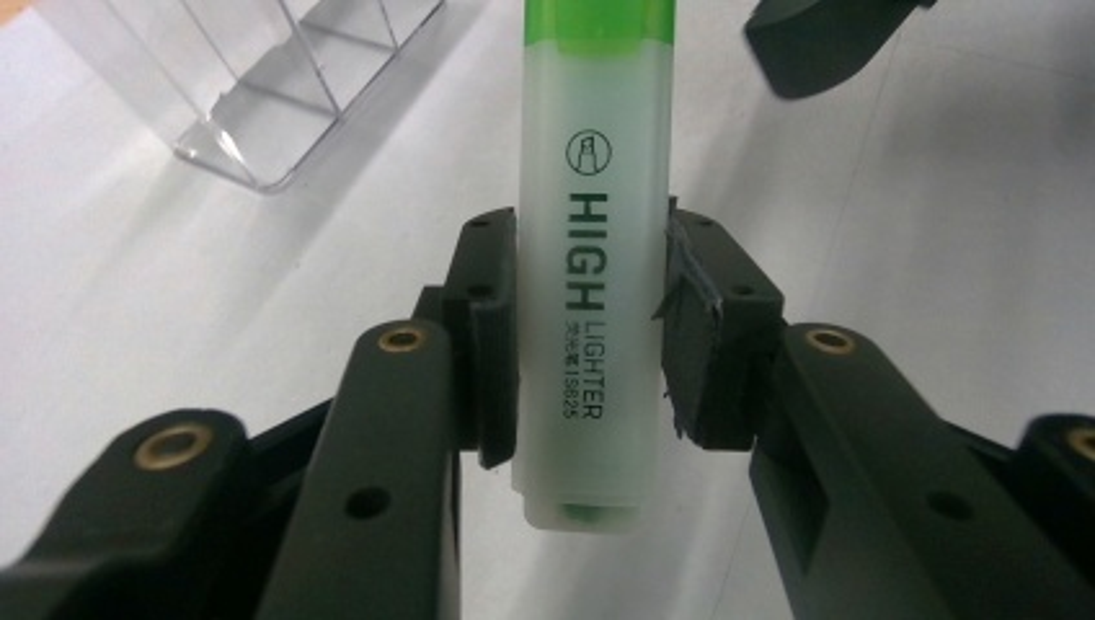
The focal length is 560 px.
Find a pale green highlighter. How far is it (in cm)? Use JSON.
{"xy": [597, 42], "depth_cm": 7.8}
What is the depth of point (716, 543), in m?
0.142
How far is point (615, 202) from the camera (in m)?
0.081
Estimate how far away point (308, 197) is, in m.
0.208
